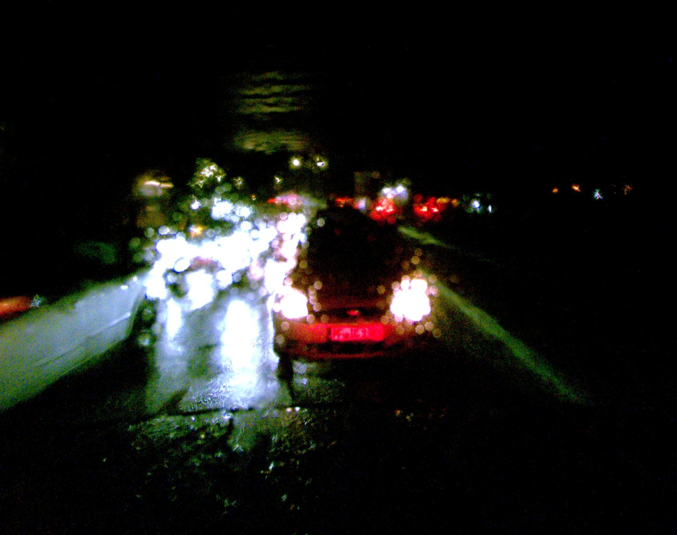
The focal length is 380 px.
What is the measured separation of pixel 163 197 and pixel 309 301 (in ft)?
78.5

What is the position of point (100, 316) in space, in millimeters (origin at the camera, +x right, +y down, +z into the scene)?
(-2239, 441, 3748)

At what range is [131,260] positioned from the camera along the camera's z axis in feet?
14.9

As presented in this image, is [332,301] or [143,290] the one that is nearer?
[332,301]

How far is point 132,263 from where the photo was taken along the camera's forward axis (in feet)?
15.1

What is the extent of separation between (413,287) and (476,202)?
202 feet

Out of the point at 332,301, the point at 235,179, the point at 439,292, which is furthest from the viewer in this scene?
the point at 235,179

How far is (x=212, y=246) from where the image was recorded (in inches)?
329

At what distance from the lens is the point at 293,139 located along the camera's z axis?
1803cm

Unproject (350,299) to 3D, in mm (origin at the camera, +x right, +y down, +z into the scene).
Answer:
(121, 302, 3783)

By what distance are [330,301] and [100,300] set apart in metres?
2.20

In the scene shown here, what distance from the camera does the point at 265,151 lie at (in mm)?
21536

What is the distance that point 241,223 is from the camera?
9912mm

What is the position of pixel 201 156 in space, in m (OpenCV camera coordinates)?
(-8.56, -6.94, 23.24)

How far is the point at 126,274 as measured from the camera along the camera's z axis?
4.43m

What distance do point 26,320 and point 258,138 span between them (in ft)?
54.8

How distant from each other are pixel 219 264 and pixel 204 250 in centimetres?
43

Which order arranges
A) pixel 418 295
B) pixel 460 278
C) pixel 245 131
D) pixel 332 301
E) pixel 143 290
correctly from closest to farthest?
pixel 332 301 < pixel 418 295 < pixel 143 290 < pixel 460 278 < pixel 245 131

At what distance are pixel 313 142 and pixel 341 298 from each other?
16.5m

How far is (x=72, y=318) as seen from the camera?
3397 millimetres

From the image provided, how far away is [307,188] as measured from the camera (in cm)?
6789

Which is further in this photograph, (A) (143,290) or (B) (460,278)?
(B) (460,278)
